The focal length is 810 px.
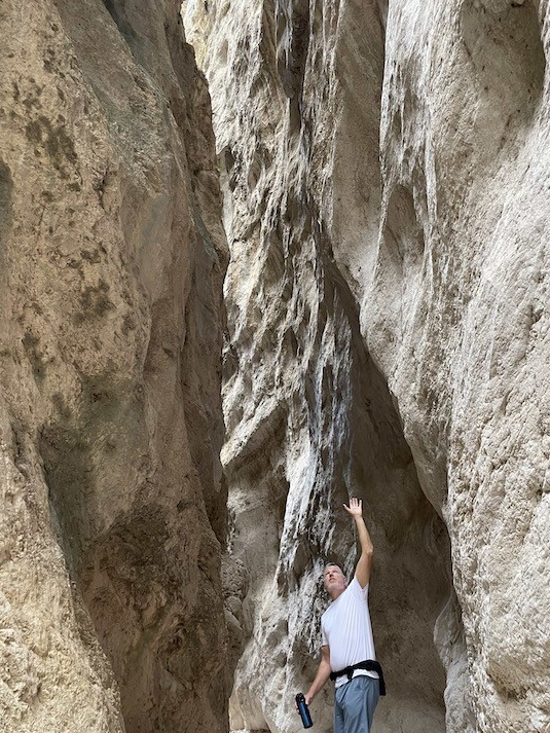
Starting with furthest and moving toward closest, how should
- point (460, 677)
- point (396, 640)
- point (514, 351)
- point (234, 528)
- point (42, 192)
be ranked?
point (234, 528) > point (396, 640) > point (460, 677) > point (42, 192) > point (514, 351)

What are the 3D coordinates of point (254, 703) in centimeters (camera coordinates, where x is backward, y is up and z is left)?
(-1083, -447, 27)

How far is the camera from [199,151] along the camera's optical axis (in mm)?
8028

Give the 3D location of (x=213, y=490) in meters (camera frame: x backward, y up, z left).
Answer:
(-7.55, -1.15, 0.57)

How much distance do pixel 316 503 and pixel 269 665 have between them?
2.40m

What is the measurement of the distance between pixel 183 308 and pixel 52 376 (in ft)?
7.83

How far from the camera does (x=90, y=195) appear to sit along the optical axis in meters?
4.30

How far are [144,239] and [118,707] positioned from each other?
2.75 metres

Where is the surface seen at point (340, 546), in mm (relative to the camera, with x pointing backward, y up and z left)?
(-9107, -2015, -738)

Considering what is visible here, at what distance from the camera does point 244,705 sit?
11.2m

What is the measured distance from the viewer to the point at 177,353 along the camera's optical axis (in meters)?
5.95

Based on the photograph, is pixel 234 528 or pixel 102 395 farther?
pixel 234 528

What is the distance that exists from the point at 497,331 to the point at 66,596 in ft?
6.88

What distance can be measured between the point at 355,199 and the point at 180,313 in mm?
1891

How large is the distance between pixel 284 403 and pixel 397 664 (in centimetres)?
470

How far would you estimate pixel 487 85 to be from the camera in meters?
3.90

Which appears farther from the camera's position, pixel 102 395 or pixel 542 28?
pixel 102 395

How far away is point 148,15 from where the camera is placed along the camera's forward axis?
20.6ft

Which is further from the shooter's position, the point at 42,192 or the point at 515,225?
the point at 42,192

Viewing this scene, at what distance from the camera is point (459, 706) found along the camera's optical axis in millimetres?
4984

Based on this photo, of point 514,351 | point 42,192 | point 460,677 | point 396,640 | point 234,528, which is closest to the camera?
point 514,351

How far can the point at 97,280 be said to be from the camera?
4364 millimetres

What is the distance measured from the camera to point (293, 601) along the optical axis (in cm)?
1028
